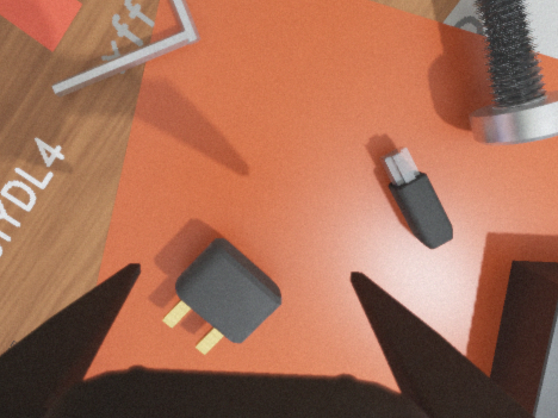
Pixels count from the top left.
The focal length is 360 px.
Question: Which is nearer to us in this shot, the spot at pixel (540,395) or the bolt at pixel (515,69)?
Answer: bolt at pixel (515,69)

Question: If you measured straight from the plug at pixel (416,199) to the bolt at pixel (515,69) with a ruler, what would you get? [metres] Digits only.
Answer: 0.066

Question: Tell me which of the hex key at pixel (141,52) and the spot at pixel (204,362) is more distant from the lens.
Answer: spot at pixel (204,362)

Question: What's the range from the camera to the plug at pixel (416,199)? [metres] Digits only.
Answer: 0.176

